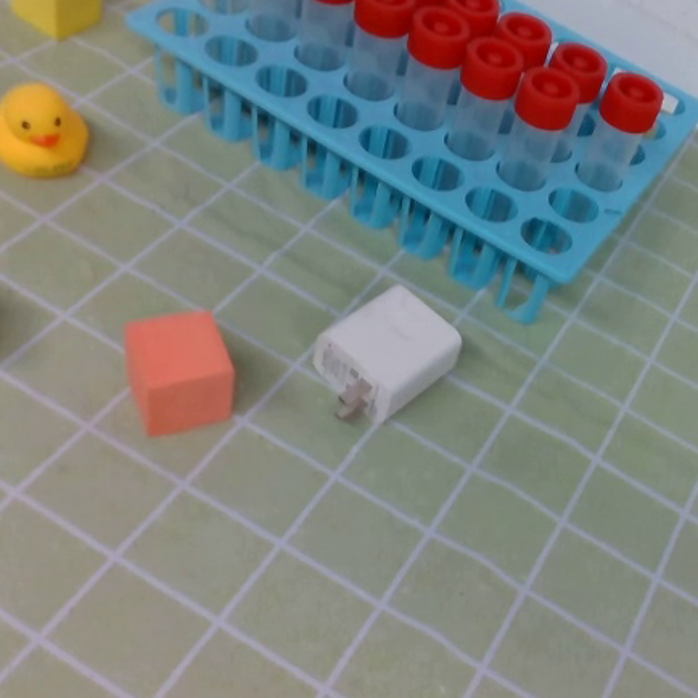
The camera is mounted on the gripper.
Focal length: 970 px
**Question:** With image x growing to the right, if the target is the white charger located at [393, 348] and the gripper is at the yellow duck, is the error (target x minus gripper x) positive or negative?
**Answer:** positive

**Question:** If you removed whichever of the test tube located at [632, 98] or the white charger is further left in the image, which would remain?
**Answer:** the test tube

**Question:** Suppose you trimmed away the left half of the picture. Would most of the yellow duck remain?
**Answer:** no

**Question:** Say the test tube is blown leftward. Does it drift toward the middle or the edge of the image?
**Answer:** the middle

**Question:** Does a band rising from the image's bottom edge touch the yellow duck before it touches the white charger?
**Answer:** no

